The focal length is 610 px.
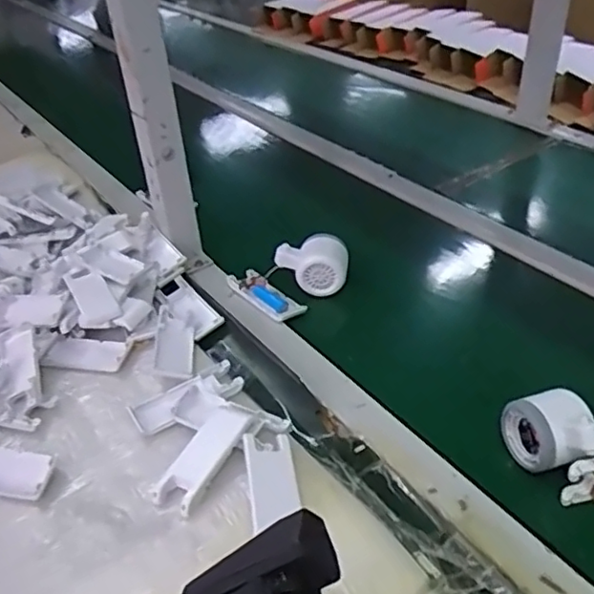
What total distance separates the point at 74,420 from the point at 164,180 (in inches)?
11.95

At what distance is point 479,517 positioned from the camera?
1.554ft

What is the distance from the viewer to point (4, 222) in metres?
0.800

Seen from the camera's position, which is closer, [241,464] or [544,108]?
[241,464]

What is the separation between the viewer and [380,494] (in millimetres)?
500

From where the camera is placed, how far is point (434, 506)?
49.1 cm

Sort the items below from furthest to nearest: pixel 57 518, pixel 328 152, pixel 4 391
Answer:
pixel 328 152
pixel 4 391
pixel 57 518

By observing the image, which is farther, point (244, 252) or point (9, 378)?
point (244, 252)

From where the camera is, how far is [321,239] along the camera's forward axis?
0.710m

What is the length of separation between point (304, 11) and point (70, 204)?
3.761ft

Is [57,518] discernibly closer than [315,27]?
Yes

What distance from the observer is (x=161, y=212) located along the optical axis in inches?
30.12

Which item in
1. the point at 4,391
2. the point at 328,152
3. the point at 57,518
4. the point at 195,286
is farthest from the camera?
the point at 328,152

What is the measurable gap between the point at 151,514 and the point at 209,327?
22.3 centimetres

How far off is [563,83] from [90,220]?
84.3cm

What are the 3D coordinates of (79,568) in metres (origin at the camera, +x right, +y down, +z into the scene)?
(-0.161, 0.201, 0.453)

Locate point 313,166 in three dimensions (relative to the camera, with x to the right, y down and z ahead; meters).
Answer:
(0.025, -0.195, 0.919)

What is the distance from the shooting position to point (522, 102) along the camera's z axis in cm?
107.0

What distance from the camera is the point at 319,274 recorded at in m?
0.702

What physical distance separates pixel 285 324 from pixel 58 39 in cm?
235.1

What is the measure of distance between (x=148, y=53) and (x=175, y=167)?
0.438 feet

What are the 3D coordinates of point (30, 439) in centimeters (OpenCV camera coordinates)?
(-24.3, 13.0, 55.8)

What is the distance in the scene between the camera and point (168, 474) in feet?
1.649
